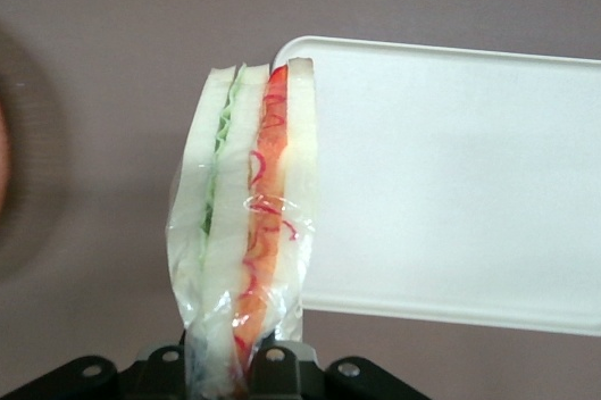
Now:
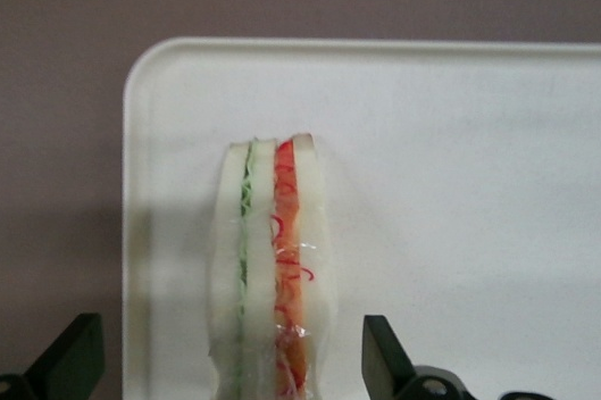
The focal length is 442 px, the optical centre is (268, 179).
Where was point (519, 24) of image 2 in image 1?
[504, 39]
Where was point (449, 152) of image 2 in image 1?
[457, 111]
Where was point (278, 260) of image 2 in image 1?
moved
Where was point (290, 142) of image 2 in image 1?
moved
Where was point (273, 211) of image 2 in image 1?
moved
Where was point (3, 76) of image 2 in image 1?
[197, 49]
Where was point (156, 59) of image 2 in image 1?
[293, 46]
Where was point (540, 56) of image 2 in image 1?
[513, 59]
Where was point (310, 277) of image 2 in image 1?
moved
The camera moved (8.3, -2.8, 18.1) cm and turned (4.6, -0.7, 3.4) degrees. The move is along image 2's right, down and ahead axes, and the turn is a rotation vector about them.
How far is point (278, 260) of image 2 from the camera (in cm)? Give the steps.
In image 1: it moved, so can't triangulate
Depth by eye ≈ 18.7 cm
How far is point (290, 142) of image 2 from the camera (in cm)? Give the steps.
In image 1: it moved, so can't triangulate
Depth by eye ≈ 23.8 cm
